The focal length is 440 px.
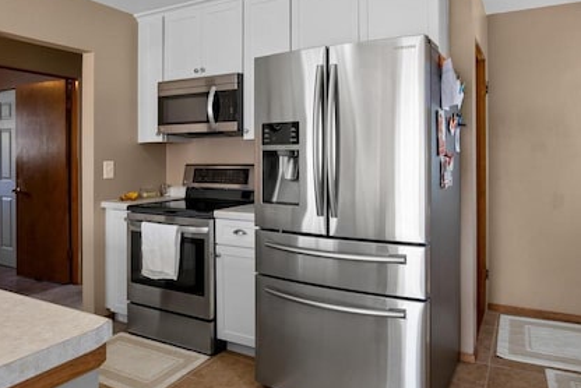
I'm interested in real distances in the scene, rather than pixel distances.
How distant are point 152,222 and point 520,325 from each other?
9.11 feet

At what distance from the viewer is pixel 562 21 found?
3229 millimetres

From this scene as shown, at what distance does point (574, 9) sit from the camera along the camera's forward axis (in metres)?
3.19

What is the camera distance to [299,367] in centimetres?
228

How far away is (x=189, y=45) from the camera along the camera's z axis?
11.0 ft

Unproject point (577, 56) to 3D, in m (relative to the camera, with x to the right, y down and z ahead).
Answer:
(2.19, -1.05, 3.21)

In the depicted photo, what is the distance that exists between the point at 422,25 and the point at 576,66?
1.64m

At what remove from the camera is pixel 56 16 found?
3.03 m

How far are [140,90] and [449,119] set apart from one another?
8.33 ft

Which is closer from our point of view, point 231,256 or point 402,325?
point 402,325

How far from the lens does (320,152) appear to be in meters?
2.15

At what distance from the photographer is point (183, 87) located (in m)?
3.35

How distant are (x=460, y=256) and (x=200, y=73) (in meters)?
2.24

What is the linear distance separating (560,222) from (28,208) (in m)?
5.01

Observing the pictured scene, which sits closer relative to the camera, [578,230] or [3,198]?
[578,230]

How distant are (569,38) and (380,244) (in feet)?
8.30

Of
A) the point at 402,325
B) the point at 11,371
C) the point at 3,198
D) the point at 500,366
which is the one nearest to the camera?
the point at 11,371

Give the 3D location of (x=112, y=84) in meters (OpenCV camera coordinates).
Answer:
(-1.39, -0.87, 3.45)

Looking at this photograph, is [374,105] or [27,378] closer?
[27,378]

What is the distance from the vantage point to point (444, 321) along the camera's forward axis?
7.46ft

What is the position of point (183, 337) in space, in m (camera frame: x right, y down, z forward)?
(-0.70, 0.94, 3.01)

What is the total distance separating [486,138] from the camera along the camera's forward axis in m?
3.49

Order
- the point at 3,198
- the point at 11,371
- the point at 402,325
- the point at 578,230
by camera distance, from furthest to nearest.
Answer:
the point at 3,198 → the point at 578,230 → the point at 402,325 → the point at 11,371
